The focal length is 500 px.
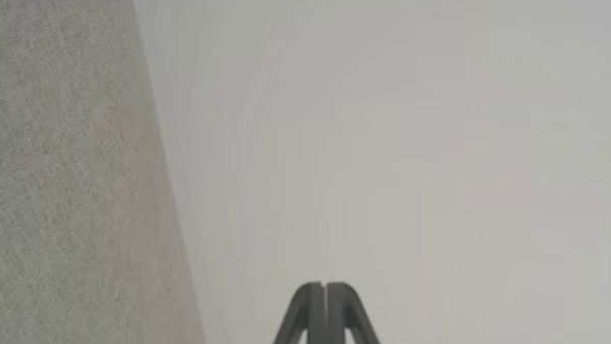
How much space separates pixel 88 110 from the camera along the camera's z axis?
27.9cm

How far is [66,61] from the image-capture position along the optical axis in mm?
260

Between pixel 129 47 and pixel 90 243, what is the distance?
14.9 cm

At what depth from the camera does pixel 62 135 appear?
0.25 meters

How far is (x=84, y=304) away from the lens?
26.1 cm

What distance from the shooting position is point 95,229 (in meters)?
0.28

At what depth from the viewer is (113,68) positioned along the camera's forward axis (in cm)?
31.7

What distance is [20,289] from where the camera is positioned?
21.3 cm

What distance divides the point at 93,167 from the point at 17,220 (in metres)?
0.07

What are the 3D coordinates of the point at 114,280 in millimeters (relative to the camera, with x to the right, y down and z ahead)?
(-112, 64, 297)

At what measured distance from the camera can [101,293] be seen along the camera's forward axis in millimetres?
281

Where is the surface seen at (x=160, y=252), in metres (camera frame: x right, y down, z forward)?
(-0.108, 0.060, 0.376)

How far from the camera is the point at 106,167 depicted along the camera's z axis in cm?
29.5

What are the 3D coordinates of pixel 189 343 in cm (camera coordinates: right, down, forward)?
(-10.2, 15.2, 44.1)
